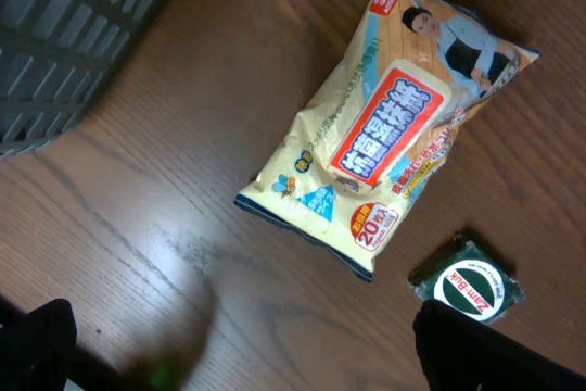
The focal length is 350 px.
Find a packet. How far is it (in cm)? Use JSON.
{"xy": [423, 70], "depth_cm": 24.2}
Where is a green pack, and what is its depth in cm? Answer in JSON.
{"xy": [461, 278], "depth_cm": 29.2}
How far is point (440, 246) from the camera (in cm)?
31.3
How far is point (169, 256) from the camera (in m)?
0.336
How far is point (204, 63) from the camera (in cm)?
30.2
